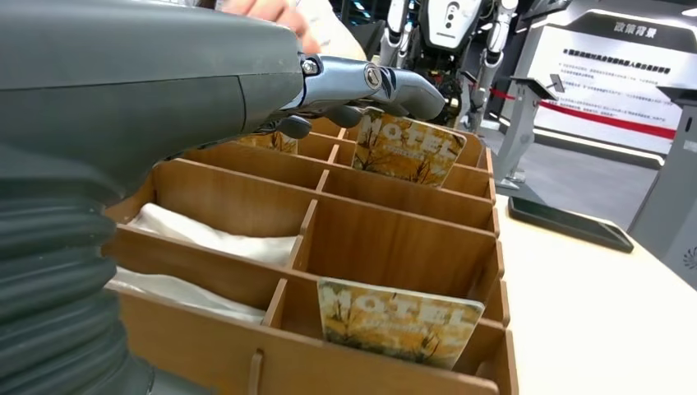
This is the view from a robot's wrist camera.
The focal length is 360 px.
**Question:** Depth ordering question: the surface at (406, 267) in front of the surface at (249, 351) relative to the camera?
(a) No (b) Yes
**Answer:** (a)

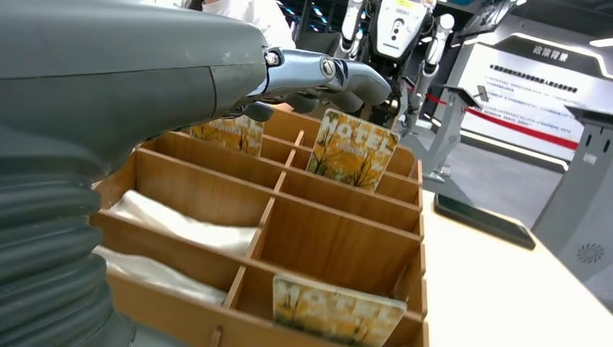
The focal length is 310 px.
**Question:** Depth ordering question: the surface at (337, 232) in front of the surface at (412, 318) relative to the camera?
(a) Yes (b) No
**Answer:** (b)

